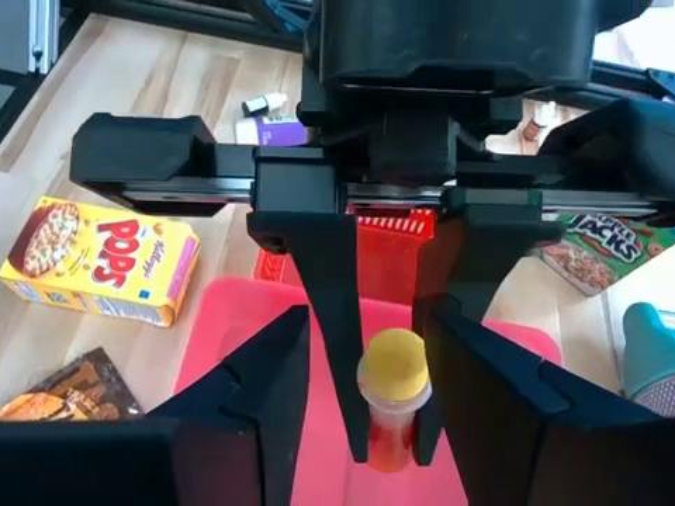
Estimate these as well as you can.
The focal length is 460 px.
Which way should the end effector shift to line up with the small bottle at (269, 103), left or right?
left
Estimate how far from the lens the small bottle at (269, 103) is.
47.8 centimeters
